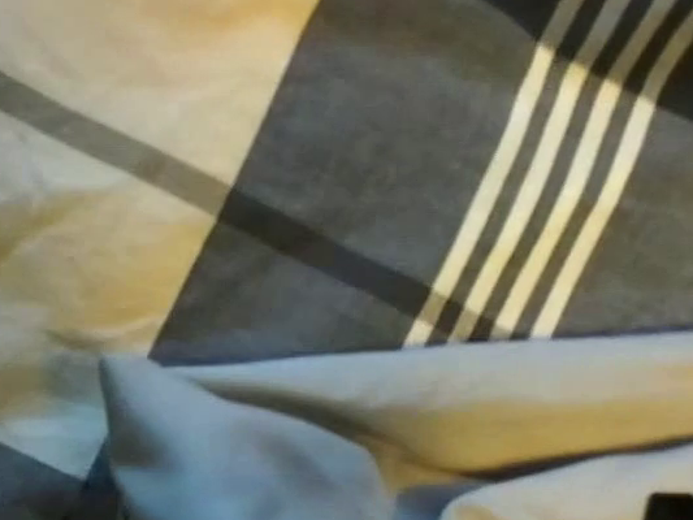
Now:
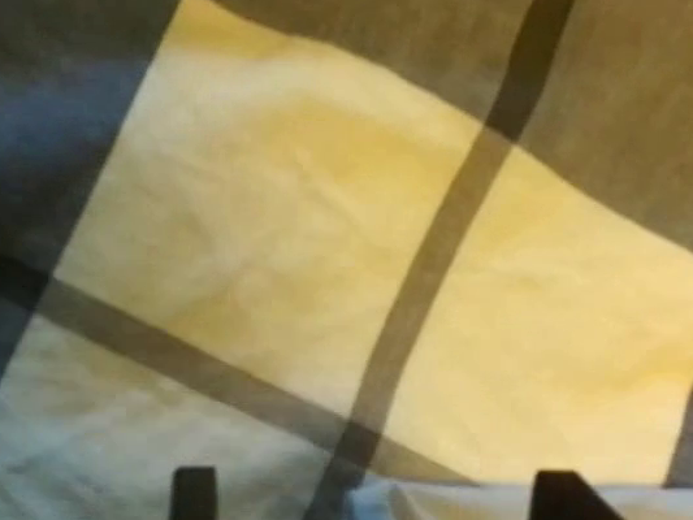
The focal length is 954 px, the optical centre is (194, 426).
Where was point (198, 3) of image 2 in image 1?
out of view
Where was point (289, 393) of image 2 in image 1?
out of view
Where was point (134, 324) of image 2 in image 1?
out of view
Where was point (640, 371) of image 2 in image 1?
[240, 2]
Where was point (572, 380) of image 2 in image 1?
[164, 5]
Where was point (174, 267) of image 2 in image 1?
out of view
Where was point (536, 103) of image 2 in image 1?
out of view
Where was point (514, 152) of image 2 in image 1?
out of view
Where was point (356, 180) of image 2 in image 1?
out of view
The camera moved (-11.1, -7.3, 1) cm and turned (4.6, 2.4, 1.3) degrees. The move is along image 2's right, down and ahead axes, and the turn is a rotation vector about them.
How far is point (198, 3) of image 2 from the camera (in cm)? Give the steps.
In image 1: out of view, so can't triangulate
Depth by eye: about 20.3 cm
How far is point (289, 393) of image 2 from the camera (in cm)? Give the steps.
In image 1: out of view, so can't triangulate
Depth by eye: about 21.4 cm
